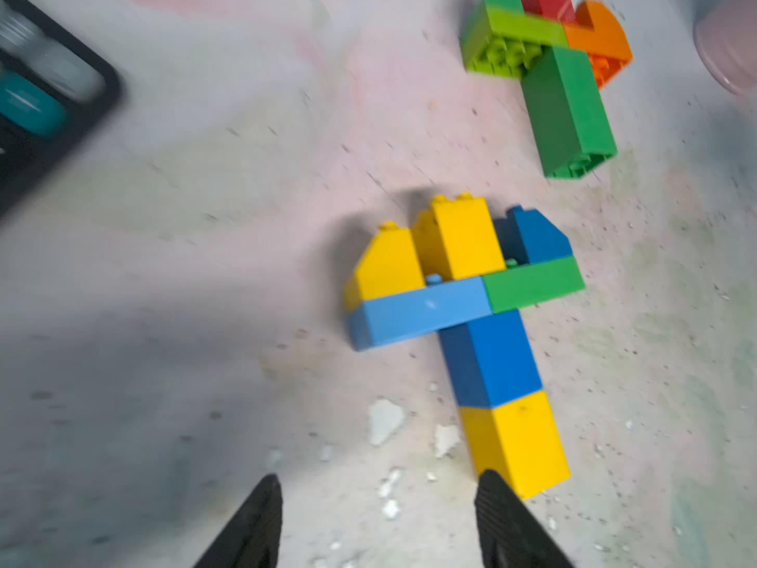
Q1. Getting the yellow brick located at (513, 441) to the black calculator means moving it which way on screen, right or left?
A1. left

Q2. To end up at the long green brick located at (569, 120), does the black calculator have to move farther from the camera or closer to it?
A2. farther

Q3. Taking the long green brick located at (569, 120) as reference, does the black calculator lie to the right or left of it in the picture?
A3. left

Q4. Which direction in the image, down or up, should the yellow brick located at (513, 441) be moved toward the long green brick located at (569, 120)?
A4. up

